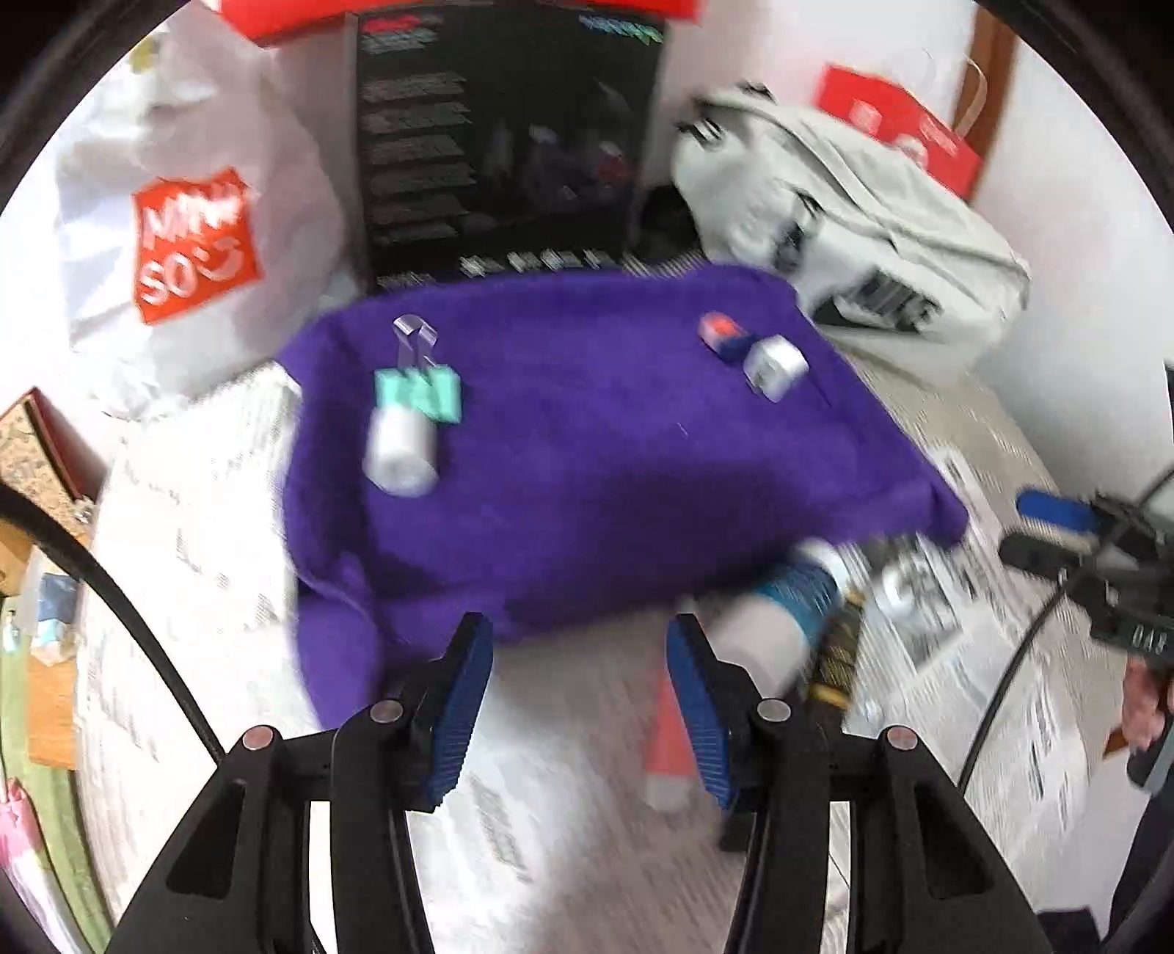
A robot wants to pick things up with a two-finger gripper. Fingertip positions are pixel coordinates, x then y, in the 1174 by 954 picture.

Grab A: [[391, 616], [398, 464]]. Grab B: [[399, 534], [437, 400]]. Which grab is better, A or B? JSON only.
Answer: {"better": "B", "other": "finger_hits_object"}

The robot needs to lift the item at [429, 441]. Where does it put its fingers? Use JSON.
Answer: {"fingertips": [[360, 461], [459, 457]]}

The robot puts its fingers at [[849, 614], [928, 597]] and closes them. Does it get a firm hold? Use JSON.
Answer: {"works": true}

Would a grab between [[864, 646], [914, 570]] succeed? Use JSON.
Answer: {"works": false, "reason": "slips"}

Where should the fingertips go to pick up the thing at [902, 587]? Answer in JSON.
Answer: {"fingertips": [[877, 559], [908, 632]]}

